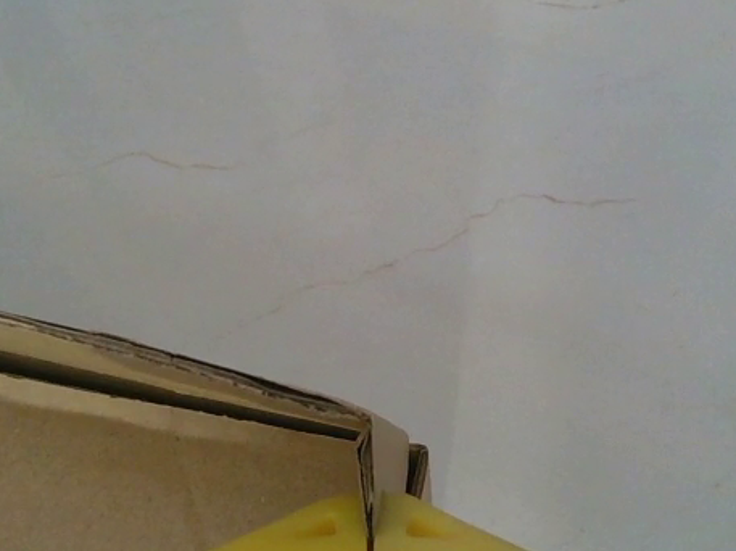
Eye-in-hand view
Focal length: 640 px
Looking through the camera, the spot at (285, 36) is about 45 cm away.
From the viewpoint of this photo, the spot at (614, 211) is 34 cm away.
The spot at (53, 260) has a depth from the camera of 36 cm.
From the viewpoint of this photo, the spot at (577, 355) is 30 cm away.
